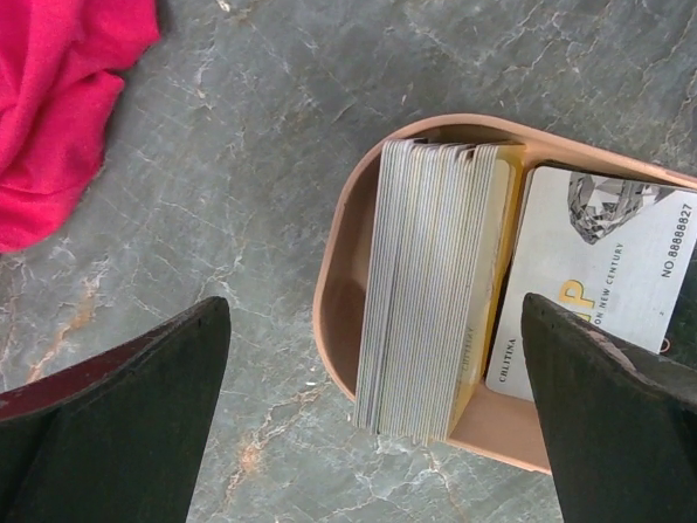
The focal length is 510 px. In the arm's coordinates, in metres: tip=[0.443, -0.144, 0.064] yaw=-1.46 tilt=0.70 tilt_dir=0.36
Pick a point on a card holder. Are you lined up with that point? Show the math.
Card holder: pixel (497, 429)
Going straight down, the gripper lands at: (373, 307)
Gap right in the image ≈ 0.039 m
Gap up in the image ≈ -0.048 m
Image right, in the arm's axes = (cos(yaw), sin(yaw)) = (cos(-1.46), sin(-1.46)) = (0.111, -0.994)
Image up, in the arm's axes = (-sin(yaw), cos(yaw)) = (0.994, 0.111)
Move = gap right × image right + gap up × image up = 0.039 × (0.111, -0.994) + (-0.048) × (0.994, 0.111) = (-0.043, -0.044) m
Goal = tip + move = (0.443, -0.144) + (-0.043, -0.044) = (0.400, -0.188) m
Distance to move = √((-0.043)² + (-0.044)²) = 0.062 m
Lined up (within 0.02 m)? 0.062 ≥ 0.02, so no
